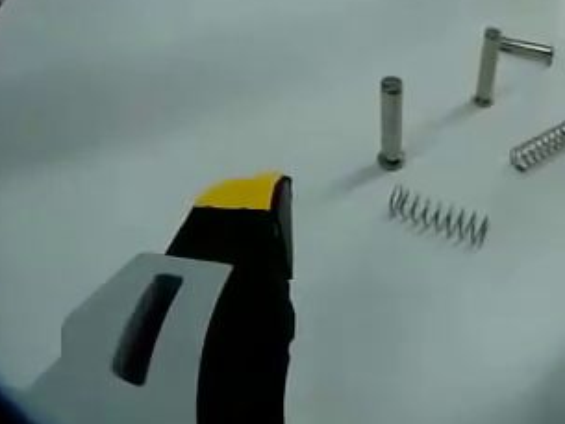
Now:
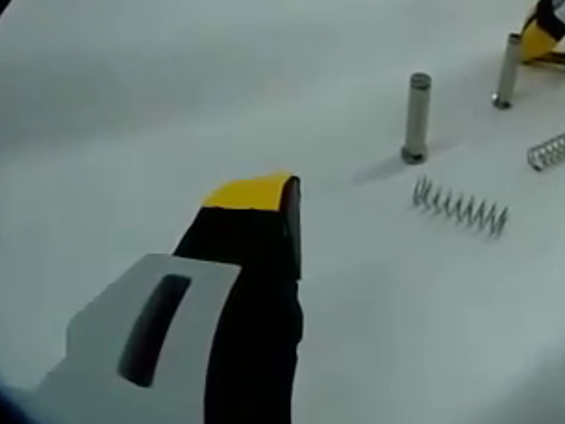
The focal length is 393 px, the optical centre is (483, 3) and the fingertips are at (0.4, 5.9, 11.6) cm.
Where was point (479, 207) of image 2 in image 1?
[458, 217]
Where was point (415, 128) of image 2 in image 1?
[390, 133]
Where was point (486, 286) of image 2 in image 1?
[469, 298]
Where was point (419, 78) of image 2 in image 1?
[390, 82]
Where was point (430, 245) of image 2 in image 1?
[413, 255]
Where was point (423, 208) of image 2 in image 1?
[400, 219]
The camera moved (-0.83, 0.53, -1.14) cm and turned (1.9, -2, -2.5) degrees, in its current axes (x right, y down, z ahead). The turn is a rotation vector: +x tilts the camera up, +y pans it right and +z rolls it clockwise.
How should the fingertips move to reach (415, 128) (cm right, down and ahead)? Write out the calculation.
Same point in image 1: (390, 133)
Lens distortion: too large to triangulate
Depth by eye ≈ 21.9 cm
Right of the camera ≈ -3.9 cm
Down from the camera ≈ 7.3 cm
Offset = (right, down, depth) - fingertips = (-3.9, 7.3, 21.9) - (0.4, 5.9, 11.6) = (-4.3, 1.4, 10.3) cm
Between the fingers? no
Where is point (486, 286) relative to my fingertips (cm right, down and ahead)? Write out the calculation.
Same point in image 1: (469, 298)
Lens distortion: too large to triangulate
Depth by eye ≈ 15.1 cm
Right of the camera ≈ 0.2 cm
Down from the camera ≈ 13.4 cm
Offset = (right, down, depth) - fingertips = (0.2, 13.4, 15.1) - (0.4, 5.9, 11.6) = (-0.2, 7.5, 3.5) cm
Between the fingers? no
